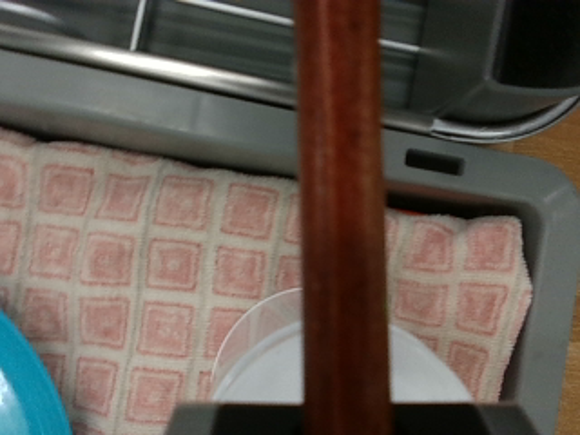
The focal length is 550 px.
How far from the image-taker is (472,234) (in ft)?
0.634

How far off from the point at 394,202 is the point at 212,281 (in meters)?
0.072

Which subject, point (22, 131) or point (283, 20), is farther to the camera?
point (283, 20)

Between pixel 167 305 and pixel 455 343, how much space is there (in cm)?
10.2

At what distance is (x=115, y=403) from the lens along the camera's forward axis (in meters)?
0.191

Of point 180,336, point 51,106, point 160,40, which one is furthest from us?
point 160,40

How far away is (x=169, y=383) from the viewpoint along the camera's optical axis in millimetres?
193

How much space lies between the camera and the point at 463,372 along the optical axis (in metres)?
0.193

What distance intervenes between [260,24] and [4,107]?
0.131 m

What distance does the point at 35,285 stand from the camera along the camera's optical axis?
194 mm

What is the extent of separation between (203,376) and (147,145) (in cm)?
8.3

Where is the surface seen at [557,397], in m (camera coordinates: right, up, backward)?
(0.086, -0.061, -0.186)

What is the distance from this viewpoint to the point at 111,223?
193mm

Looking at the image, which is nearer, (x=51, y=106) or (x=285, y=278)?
(x=51, y=106)

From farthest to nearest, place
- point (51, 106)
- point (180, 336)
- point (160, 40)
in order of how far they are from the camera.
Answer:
point (160, 40), point (180, 336), point (51, 106)

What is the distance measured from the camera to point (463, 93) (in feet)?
0.557

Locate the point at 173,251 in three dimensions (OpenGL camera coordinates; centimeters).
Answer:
(-4.4, -1.2, -19.3)

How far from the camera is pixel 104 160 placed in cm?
19.6

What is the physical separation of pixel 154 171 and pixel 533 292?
0.137 meters

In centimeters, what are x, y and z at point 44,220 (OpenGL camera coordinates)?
(-8.9, -0.1, -19.5)

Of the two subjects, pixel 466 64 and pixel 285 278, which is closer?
pixel 466 64

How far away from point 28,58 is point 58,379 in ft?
0.355

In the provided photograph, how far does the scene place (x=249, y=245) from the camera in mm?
196
